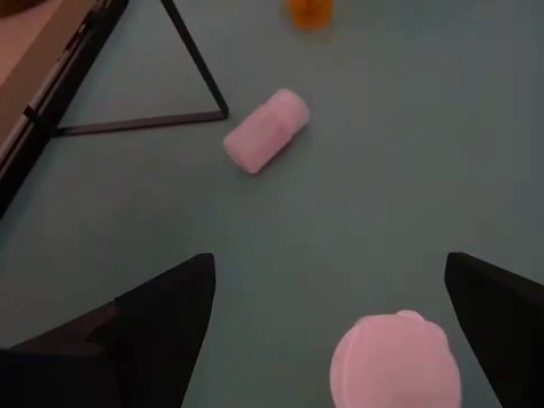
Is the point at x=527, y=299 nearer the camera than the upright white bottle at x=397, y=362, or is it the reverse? The point at x=527, y=299
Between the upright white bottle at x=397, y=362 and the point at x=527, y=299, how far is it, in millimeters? ~51 mm
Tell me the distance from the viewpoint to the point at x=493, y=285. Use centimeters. ~8.0 cm
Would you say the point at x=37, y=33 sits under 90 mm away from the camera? No
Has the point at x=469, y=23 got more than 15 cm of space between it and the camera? Yes
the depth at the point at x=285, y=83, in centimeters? ~32.1 cm
